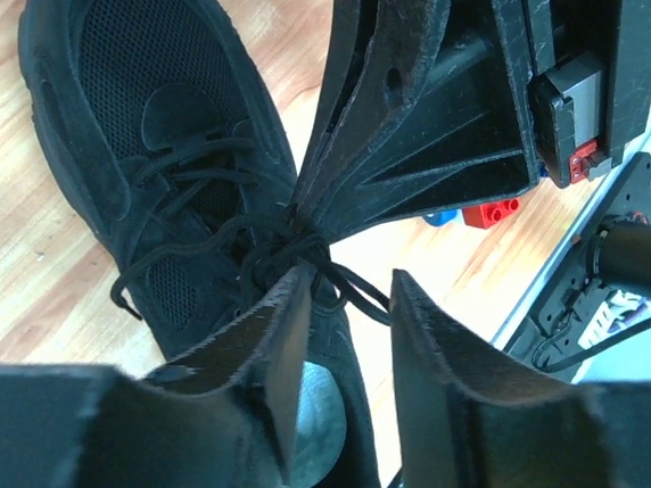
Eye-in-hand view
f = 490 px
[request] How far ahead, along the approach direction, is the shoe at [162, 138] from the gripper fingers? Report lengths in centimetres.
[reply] 5.5 cm
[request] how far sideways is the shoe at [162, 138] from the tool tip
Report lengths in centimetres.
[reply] 6.9 cm to the left
